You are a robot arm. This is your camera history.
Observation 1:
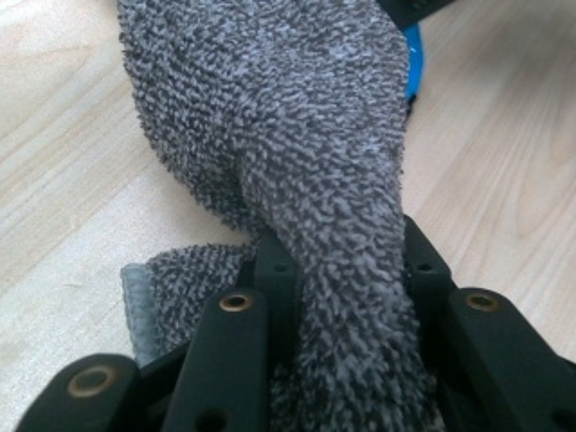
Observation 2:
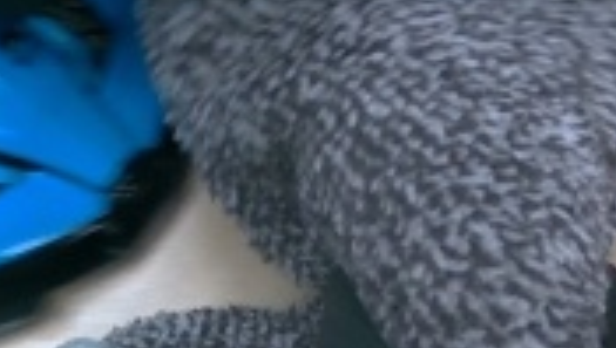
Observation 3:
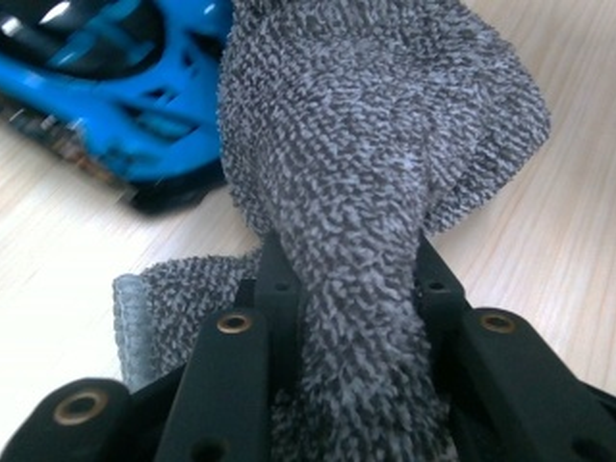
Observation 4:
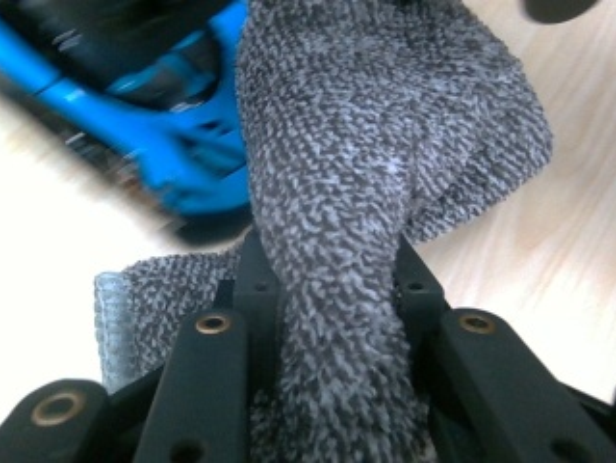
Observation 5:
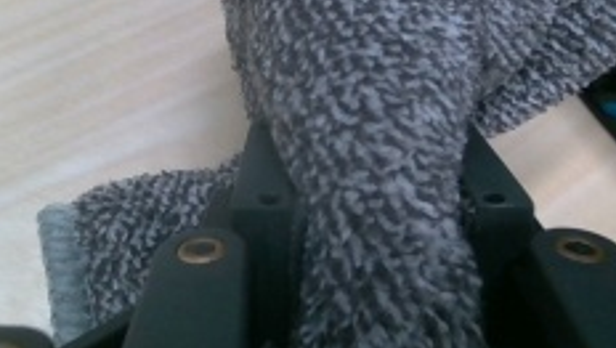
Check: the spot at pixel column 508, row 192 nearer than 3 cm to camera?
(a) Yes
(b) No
(b) No
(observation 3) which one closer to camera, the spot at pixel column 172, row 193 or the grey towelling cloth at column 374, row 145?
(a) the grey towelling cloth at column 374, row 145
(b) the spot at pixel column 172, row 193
(a) the grey towelling cloth at column 374, row 145
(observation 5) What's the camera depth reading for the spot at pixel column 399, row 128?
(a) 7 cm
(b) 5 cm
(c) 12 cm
(a) 7 cm
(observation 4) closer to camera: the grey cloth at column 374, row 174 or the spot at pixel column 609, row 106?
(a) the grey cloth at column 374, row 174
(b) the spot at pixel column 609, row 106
(a) the grey cloth at column 374, row 174
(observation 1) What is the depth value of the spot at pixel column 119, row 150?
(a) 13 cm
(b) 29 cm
(a) 13 cm
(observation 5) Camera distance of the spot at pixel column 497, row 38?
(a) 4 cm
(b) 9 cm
(b) 9 cm
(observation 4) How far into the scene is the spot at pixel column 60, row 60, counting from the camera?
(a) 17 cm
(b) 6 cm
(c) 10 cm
(c) 10 cm
